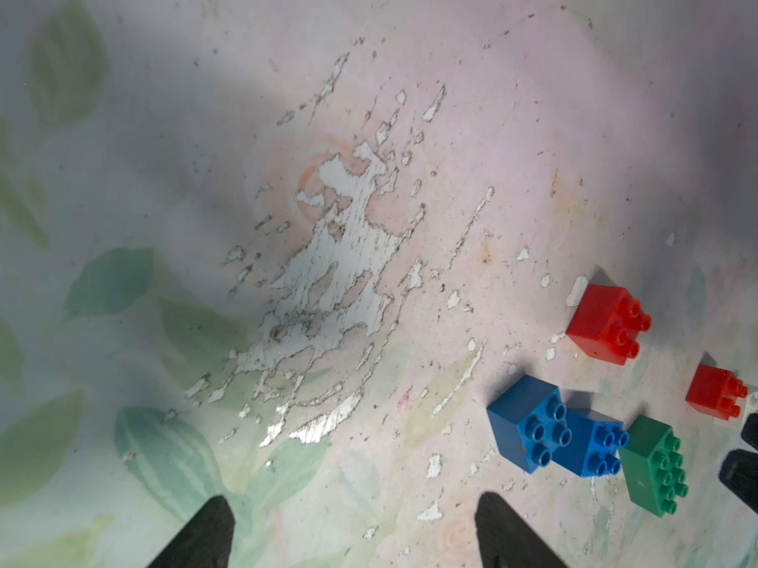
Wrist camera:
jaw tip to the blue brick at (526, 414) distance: 10.8 cm
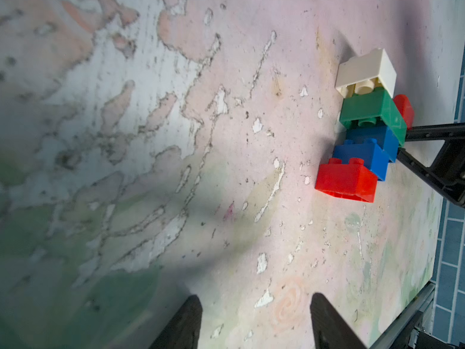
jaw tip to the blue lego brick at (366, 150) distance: 11.9 cm
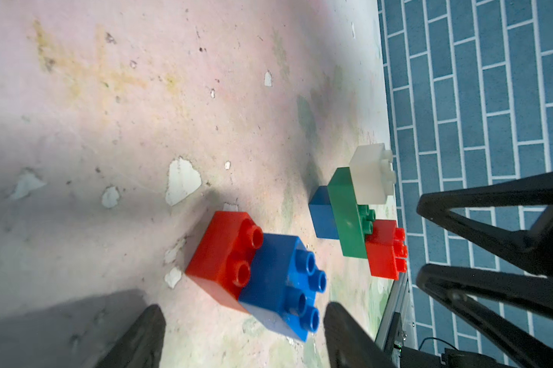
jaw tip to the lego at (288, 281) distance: 2.0 cm
